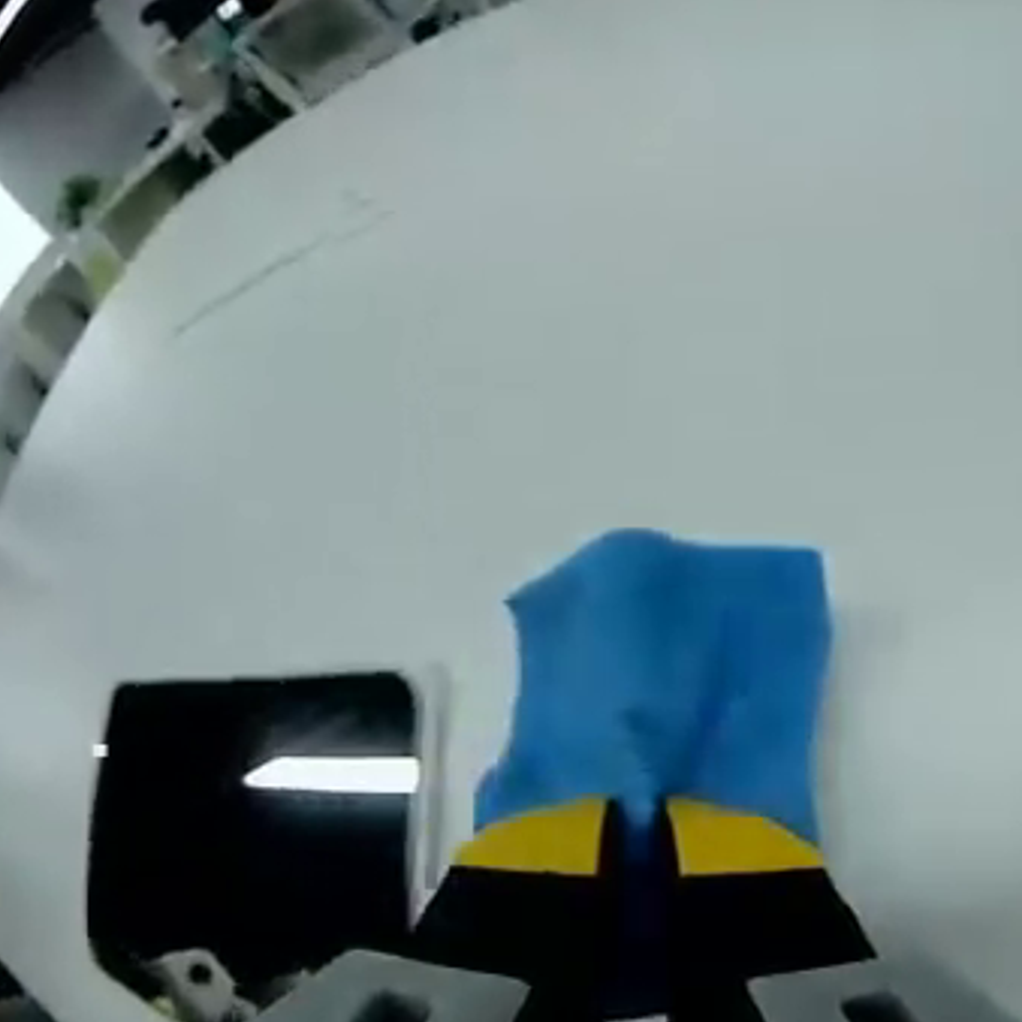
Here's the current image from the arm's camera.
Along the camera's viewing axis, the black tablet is 18.5 centimetres out.
